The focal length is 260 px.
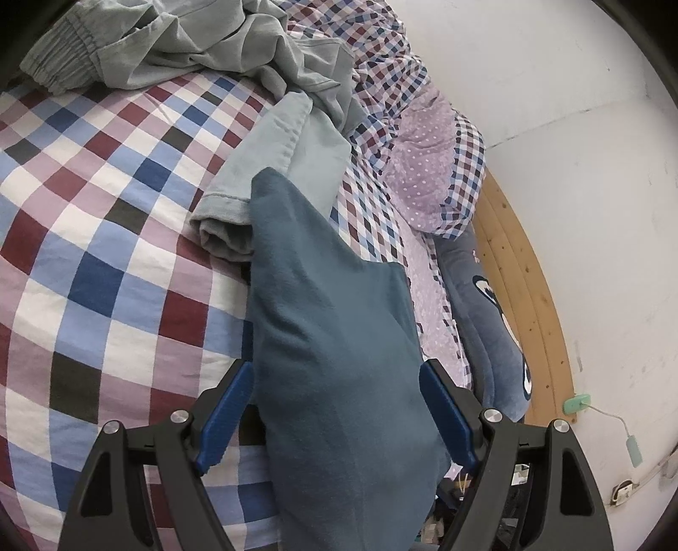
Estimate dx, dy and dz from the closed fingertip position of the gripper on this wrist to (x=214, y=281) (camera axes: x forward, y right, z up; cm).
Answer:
(1.1, -7.0, 4.2)

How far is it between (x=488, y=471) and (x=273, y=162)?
271 mm

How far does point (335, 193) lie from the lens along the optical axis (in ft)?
0.925

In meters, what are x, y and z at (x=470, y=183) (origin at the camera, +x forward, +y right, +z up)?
(0.699, 0.438, 0.353)

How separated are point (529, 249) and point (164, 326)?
127.2 cm

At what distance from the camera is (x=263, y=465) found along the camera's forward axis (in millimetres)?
123

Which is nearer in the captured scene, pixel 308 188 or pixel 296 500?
pixel 296 500

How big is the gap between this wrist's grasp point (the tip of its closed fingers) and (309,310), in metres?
0.030

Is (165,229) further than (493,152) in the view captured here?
No

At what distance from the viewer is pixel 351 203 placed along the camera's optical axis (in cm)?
38.3

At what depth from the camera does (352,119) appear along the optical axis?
1.481 feet

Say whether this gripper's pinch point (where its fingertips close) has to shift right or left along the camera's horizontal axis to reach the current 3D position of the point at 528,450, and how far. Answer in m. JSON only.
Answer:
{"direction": "right", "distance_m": 0.061}

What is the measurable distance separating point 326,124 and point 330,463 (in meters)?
0.432

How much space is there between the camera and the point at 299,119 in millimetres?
290

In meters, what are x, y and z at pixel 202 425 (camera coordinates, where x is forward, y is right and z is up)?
(0.067, -0.042, -0.042)

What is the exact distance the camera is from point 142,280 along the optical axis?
0.104 metres

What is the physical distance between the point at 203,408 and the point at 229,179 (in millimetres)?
159

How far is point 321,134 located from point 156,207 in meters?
0.296

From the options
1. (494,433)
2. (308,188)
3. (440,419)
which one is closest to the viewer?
(494,433)

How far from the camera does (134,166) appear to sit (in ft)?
0.401

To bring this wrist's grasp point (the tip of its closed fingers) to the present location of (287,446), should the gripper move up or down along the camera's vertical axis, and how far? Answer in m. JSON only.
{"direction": "down", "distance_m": 0.041}

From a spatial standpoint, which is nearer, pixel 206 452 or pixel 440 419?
pixel 206 452

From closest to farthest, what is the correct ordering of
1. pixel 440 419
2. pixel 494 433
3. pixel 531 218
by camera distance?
1. pixel 494 433
2. pixel 440 419
3. pixel 531 218

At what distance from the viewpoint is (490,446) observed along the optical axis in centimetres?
5.7

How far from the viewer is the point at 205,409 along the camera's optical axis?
7.5 cm

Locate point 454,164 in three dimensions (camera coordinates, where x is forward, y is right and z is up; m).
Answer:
(0.681, 0.376, 0.406)
